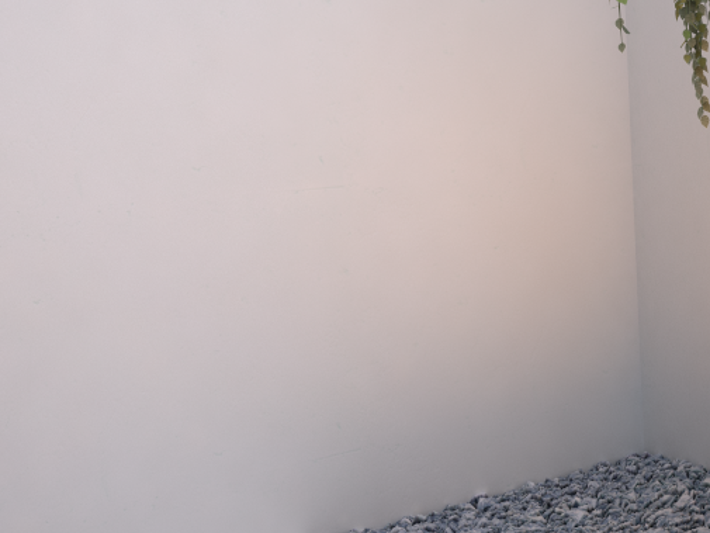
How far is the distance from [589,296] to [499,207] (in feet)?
1.78

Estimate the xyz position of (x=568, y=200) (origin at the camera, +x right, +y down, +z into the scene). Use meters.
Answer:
(0.80, -0.25, 4.39)

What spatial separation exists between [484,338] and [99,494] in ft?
4.53

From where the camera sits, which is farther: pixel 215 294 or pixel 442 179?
pixel 442 179

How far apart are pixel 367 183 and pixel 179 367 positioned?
2.77 feet

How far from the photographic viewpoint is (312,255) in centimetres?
392

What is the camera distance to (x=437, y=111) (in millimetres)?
4116

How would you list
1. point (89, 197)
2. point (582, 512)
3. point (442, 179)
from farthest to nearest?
point (442, 179)
point (582, 512)
point (89, 197)

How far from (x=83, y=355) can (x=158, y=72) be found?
33.3 inches

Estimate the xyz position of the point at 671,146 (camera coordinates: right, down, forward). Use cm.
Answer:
(118, -45, 432)

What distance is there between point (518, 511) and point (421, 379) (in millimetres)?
571

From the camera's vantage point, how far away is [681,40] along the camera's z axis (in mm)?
4228

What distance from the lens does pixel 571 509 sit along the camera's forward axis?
3.96 metres

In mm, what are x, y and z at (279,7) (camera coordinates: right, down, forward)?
(-237, -811, 3836)

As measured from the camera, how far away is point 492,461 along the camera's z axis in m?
4.28

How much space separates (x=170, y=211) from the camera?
370 centimetres

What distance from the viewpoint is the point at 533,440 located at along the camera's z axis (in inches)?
172

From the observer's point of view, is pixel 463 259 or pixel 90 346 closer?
pixel 90 346

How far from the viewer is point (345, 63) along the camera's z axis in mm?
3949

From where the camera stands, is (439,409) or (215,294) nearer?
(215,294)

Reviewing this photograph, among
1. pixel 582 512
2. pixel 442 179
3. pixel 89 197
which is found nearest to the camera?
pixel 89 197

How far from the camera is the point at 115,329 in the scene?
12.0 ft

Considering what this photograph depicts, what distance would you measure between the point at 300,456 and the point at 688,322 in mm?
1519
